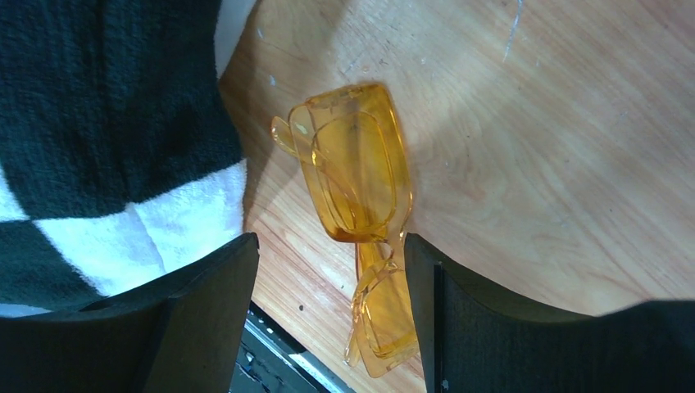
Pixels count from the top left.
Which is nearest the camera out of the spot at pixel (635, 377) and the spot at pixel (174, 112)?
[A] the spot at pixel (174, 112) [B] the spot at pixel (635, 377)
B
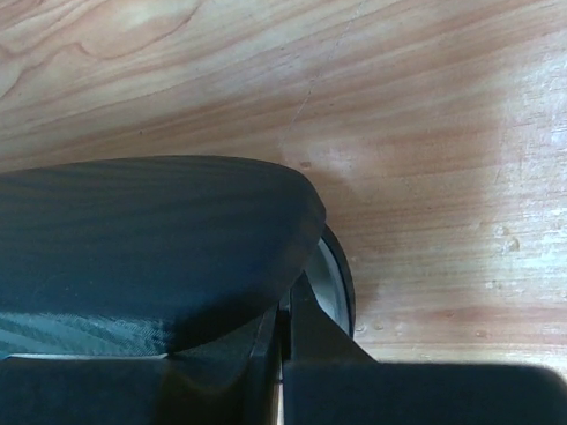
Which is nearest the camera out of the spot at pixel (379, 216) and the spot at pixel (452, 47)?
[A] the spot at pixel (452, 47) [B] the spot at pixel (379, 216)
A
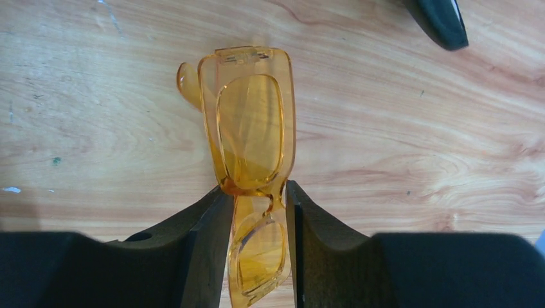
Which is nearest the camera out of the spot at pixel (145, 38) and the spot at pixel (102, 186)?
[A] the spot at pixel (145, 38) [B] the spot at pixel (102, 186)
A
